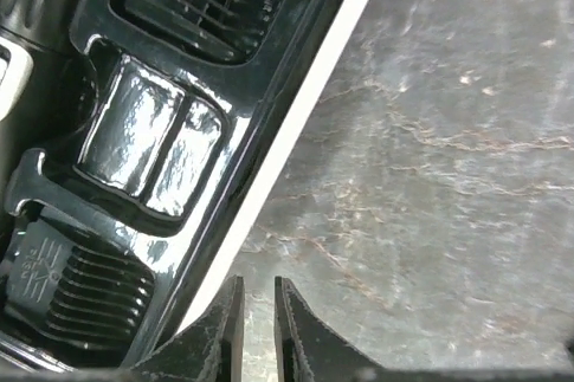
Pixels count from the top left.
**Question:** what's the forward distance to the black-and-silver clipper from the fingertips along the gripper's pointing direction
**Answer:** 5.0 centimeters.

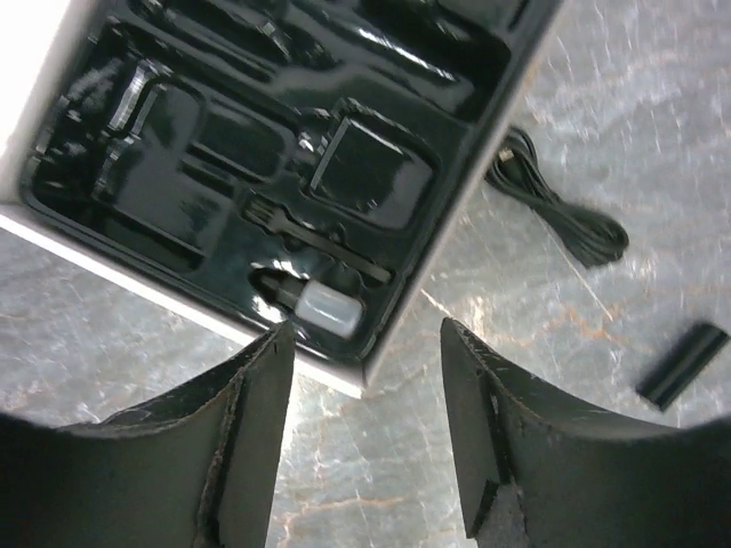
**Question:** what's the forward distance to the small black cylinder from the fingertips along the gripper's pointing direction
**Answer:** 6.8 centimeters.

